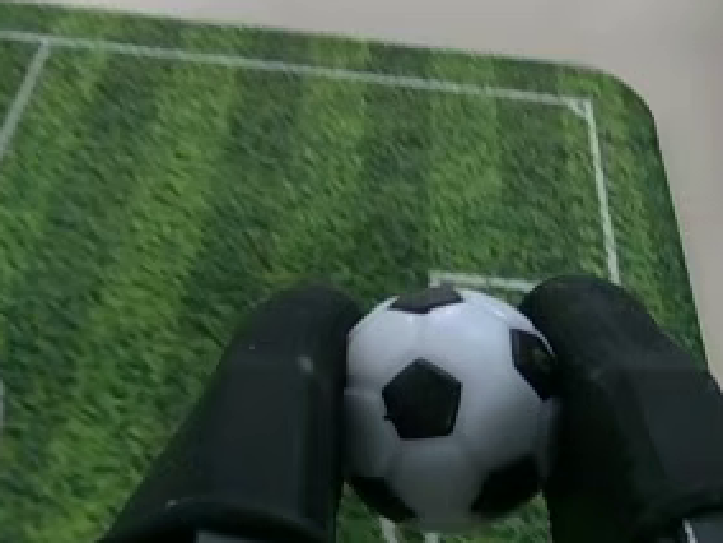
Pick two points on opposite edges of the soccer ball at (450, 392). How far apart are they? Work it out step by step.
Physical size ≈ 2.1 cm
Edges: (450, 289), (450, 531)
Size in the image = 531 - 289 = 242 px
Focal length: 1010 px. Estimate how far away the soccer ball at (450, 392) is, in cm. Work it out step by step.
Distance from the camera = focal length · physical size / size in the image = 1010 · 2.1 / 242 = 8.8 cm
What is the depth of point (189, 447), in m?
0.071
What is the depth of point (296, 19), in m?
0.213
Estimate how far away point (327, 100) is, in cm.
19.3
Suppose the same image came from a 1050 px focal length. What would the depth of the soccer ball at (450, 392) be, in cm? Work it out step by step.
Distance from the camera = focal length · physical size / size in the image = 1050 · 2.1 / 242 = 9.1 cm
